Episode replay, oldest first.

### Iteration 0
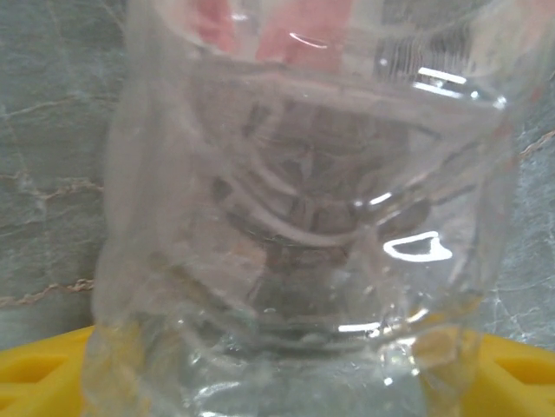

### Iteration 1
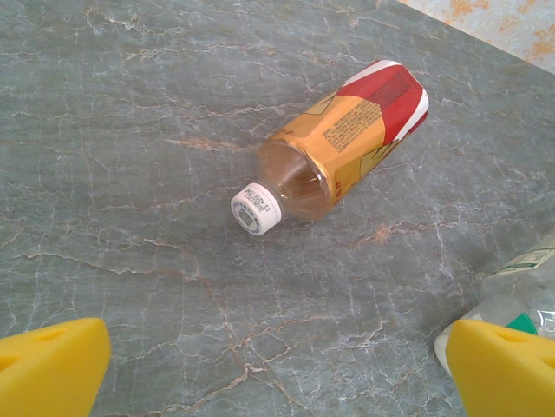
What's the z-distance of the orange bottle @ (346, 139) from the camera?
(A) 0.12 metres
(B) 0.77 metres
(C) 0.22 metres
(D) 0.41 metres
C

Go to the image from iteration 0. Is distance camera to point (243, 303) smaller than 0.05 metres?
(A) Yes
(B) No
B

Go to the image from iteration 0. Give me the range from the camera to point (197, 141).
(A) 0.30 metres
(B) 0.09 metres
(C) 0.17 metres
B

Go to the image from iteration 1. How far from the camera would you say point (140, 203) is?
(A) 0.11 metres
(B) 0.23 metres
B

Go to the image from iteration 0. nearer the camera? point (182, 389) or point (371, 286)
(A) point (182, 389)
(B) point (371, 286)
A

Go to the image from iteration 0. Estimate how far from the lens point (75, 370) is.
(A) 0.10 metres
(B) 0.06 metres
B

